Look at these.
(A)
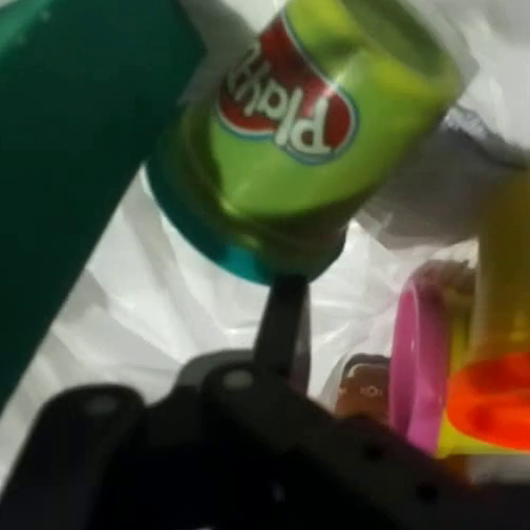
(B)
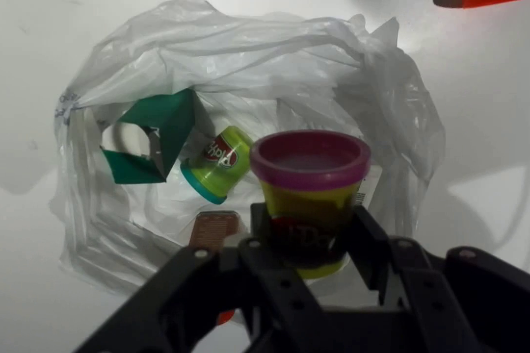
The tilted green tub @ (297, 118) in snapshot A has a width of 0.04m.
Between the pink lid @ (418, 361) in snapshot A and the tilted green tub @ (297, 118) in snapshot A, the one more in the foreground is the tilted green tub.
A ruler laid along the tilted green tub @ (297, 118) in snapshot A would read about 0.07m.
